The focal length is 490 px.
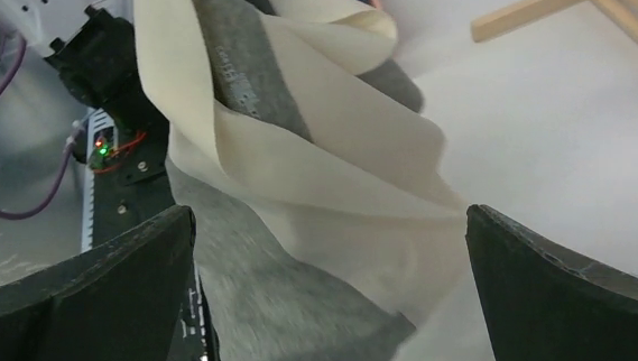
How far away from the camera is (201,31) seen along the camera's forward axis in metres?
0.16

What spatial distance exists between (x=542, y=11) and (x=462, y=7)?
89 mm

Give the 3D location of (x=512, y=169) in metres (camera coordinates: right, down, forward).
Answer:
(0.179, -0.010, 0.441)

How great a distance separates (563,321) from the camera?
0.286 feet

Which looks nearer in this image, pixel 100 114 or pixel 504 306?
pixel 504 306

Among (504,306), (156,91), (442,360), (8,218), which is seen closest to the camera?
(504,306)

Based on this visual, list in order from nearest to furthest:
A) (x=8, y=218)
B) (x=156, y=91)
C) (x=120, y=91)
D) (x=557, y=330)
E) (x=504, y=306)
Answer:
(x=557, y=330)
(x=504, y=306)
(x=156, y=91)
(x=120, y=91)
(x=8, y=218)

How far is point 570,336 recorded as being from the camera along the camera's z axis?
8.5 cm

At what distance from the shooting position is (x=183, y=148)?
17.6cm

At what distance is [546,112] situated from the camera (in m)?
0.46

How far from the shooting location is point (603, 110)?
1.463 feet

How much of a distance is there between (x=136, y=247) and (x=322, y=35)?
108mm

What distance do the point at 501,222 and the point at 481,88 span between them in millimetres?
407

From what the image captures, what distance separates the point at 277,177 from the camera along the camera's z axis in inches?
6.59

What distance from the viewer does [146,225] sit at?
0.404 feet

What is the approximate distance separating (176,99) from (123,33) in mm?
389

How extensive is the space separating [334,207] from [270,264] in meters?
0.05

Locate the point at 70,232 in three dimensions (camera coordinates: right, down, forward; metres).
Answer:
(-0.274, 0.057, 0.544)

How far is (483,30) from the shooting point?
0.52 m

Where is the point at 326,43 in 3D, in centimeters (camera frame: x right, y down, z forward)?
(0.3, -5.2, 18.2)

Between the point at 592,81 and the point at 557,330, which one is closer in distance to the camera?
the point at 557,330

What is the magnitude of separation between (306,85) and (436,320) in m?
0.28

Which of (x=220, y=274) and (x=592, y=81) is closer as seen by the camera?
(x=220, y=274)
